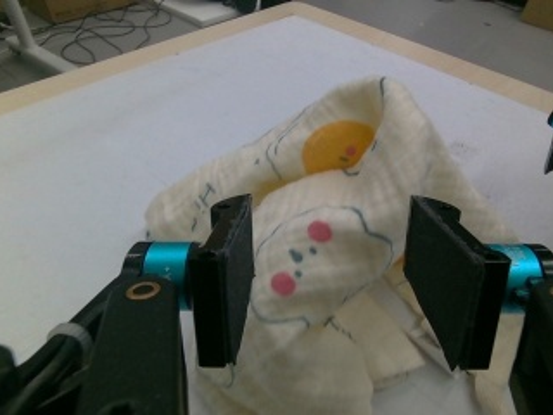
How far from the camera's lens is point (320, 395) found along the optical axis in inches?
4.70

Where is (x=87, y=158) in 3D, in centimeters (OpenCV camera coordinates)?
(-13.8, -3.6, 27.9)

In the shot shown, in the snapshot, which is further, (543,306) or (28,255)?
(28,255)

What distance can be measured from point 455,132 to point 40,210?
1.084 ft

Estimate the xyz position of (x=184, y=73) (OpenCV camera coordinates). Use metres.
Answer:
(-0.091, -0.133, 0.376)

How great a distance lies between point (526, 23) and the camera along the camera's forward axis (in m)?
2.469

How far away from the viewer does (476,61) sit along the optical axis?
1.965m

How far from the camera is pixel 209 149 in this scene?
0.963 ft

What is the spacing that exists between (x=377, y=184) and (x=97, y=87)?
1.042 feet

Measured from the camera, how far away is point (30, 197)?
0.250 m

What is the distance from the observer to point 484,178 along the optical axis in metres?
0.287

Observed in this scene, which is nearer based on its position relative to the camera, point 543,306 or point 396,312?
point 543,306

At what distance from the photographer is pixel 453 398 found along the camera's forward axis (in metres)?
0.173

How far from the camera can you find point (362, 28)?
520 mm

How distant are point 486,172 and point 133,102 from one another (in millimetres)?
303

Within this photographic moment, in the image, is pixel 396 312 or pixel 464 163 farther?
pixel 464 163

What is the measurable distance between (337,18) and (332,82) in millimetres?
218
